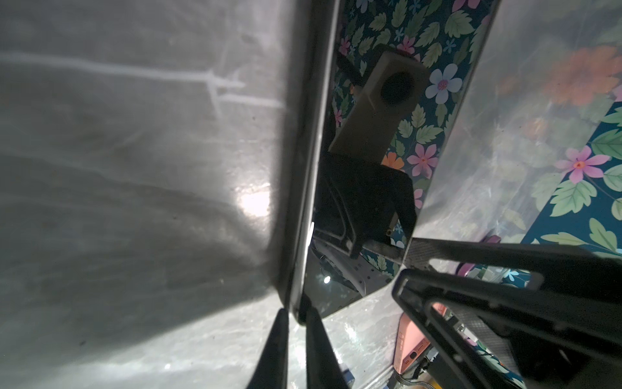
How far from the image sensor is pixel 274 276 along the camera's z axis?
10.0cm

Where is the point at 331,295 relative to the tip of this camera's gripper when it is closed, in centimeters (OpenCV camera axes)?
(2.1, 0.5, 3.7)

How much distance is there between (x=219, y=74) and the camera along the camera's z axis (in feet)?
0.18

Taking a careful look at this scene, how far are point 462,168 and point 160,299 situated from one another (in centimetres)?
19.0

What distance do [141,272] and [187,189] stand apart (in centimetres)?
2.9

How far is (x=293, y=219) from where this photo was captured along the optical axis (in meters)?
0.09

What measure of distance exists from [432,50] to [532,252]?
9.2 centimetres

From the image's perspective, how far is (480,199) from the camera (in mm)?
204

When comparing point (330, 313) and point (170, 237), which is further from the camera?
point (330, 313)

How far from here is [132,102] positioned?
0.05m

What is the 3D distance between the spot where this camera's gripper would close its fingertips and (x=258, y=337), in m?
0.03

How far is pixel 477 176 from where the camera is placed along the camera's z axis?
6.88 inches

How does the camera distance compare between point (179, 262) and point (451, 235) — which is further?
point (451, 235)

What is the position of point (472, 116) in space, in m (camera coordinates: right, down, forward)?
(0.105, -0.045, 0.130)

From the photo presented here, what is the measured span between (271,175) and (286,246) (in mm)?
33

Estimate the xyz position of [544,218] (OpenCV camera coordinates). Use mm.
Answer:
(519, 42, 457)

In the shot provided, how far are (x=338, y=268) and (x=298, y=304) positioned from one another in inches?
1.23

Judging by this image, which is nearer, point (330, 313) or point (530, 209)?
point (330, 313)

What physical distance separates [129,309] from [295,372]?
130 millimetres

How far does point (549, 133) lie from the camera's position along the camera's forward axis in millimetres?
227

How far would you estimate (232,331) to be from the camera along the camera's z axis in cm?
10.1

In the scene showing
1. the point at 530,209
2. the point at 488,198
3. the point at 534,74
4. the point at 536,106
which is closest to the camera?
the point at 534,74

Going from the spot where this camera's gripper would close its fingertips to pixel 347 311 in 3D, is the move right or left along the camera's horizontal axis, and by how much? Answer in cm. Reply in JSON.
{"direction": "right", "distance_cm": 3.6}

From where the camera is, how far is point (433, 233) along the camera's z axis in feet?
0.58

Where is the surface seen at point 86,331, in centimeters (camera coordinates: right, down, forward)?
(-6.5, 3.9, 6.6)

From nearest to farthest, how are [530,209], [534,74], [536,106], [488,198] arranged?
[534,74], [536,106], [488,198], [530,209]

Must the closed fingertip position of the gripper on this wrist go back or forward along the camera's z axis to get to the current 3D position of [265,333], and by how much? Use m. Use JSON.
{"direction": "forward", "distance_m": 0.021}
